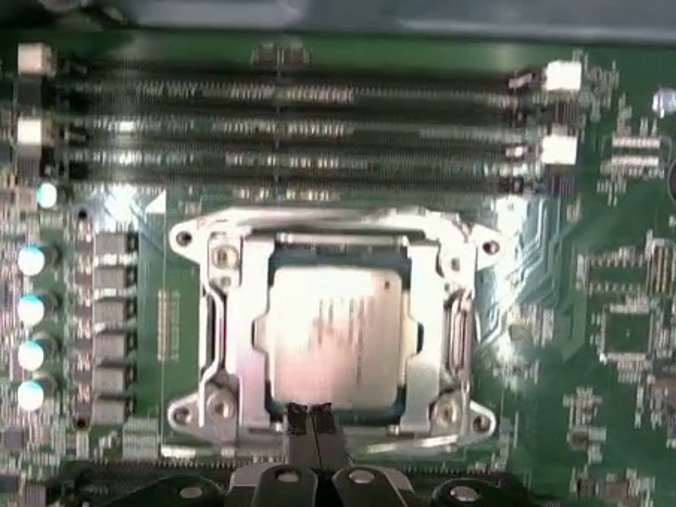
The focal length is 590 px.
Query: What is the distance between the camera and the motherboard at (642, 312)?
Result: around 19.8 cm
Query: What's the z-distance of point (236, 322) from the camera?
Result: around 17.9 cm
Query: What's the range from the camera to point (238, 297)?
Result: around 17.8 cm
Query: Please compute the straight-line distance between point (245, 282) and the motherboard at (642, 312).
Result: around 12.6 cm
